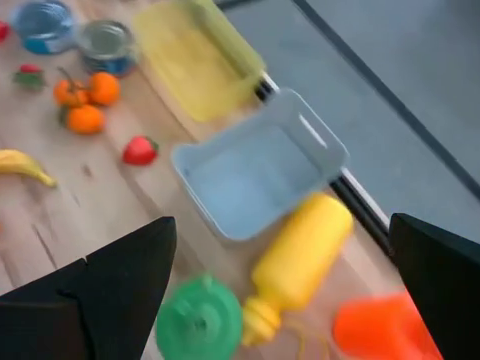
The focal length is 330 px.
Operator: Which of the green bottle near (199, 321) or the yellow bottle near (295, 263) could a straight wire from the camera reach using the shorter length?
Robot: the green bottle
Operator: If the image were flipped so that up becomes down, which side of the orange near (104, 93) would the green bottle near (199, 321) be on, right or left?
Robot: right
Operator: Moving the green bottle near (199, 321) only sideways to close the gap with the orange near (104, 93), does it go left or right?
Robot: left
